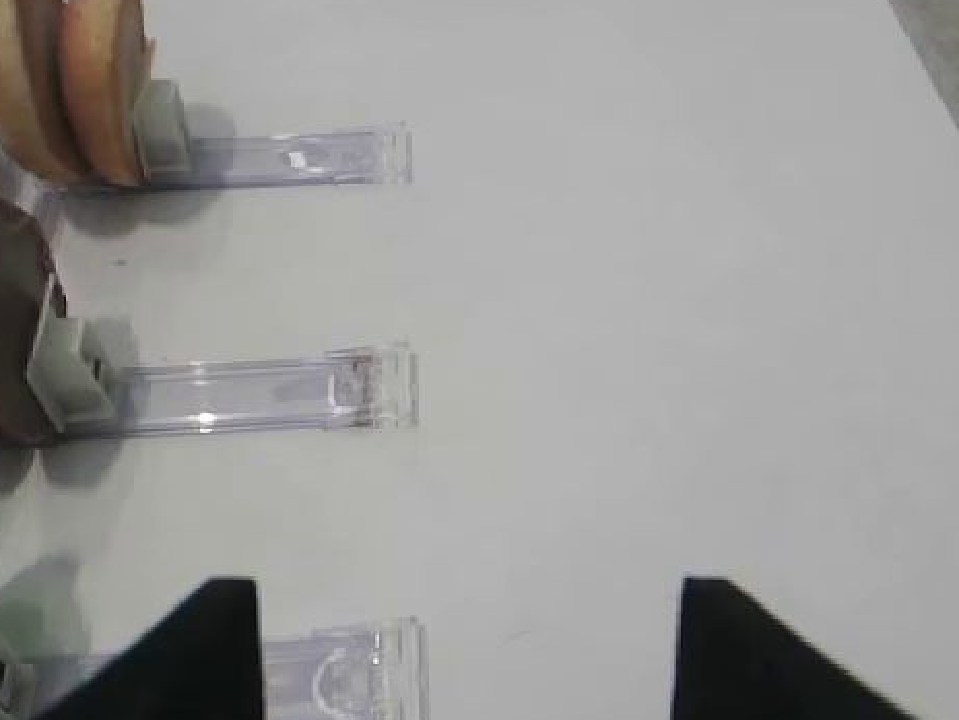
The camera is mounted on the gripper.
What is the full left/right, up/down, forward/back move of the jaws toward the slice located at x=17, y=3? Use cm. 15.9cm to the left, 7.8cm up, 29.1cm forward
